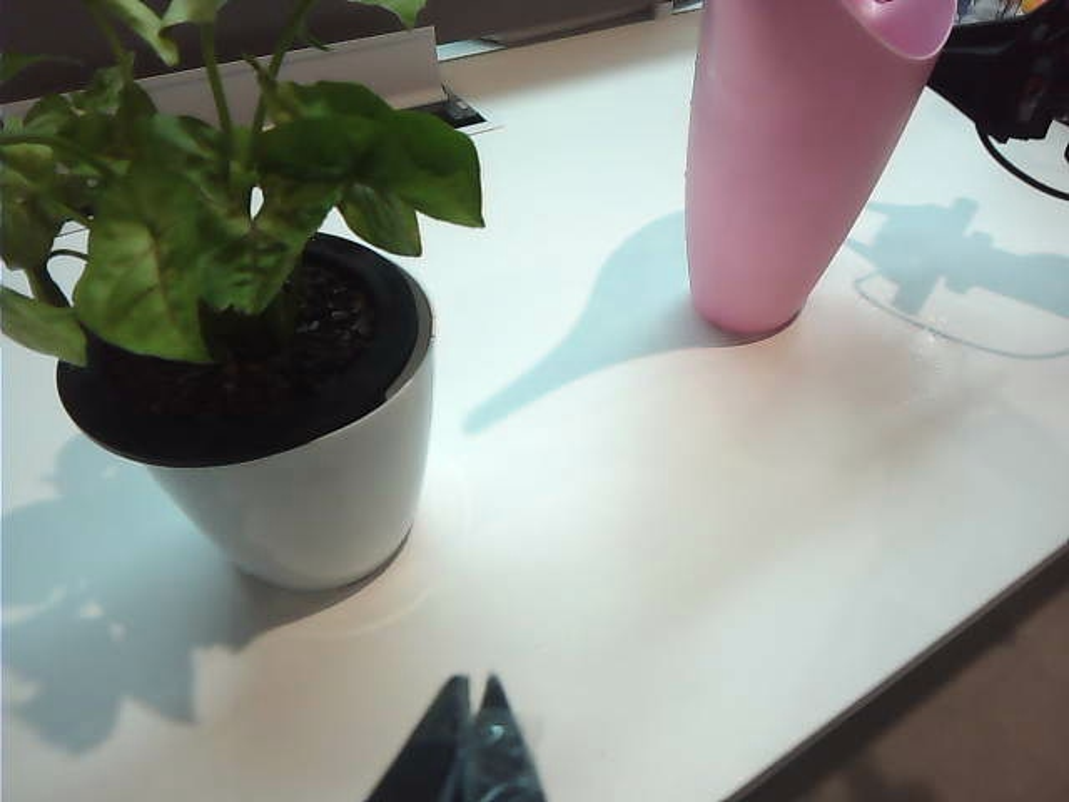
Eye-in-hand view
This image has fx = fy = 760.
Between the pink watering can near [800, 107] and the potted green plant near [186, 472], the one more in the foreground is the potted green plant.
